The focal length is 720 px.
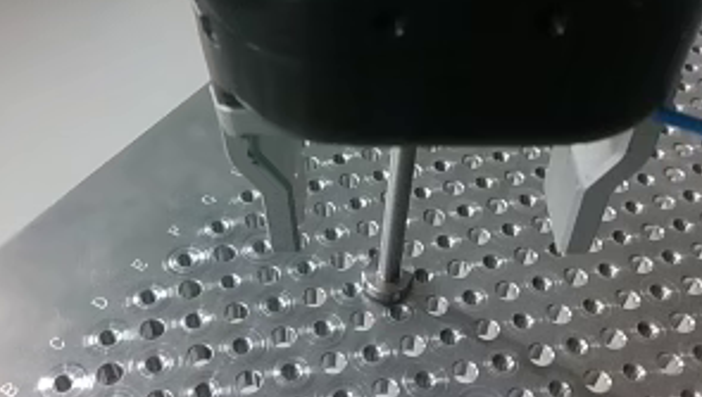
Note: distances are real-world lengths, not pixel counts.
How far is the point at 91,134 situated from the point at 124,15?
41.0 cm

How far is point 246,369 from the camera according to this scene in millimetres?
244

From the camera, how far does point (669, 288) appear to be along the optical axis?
0.28 meters

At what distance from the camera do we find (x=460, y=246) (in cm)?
28.7

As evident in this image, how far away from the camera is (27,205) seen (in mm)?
1244

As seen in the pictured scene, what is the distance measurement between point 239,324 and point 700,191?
208 mm

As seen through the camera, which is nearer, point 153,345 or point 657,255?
point 153,345

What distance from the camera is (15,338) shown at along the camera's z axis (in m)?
0.25

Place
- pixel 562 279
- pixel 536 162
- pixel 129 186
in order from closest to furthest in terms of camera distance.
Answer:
pixel 562 279 < pixel 129 186 < pixel 536 162

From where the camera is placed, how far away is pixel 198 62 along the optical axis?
1553mm

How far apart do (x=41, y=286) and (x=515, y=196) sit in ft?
0.62

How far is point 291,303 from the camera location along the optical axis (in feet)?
0.87

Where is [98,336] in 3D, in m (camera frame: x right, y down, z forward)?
(-0.086, 0.047, 0.251)

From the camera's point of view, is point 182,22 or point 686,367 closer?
point 686,367

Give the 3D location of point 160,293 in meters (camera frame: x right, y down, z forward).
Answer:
(-0.069, 0.034, 0.264)

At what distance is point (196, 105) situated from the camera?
34.1 centimetres

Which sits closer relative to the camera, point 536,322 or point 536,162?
point 536,322

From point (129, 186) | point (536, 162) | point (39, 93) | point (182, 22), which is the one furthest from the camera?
point (182, 22)

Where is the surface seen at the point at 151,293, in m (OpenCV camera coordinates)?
(-0.072, 0.034, 0.264)

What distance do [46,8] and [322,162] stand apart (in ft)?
5.13

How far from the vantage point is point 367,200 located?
0.993ft

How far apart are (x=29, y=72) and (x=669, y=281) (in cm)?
147.6

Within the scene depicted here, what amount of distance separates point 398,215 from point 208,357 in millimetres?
80
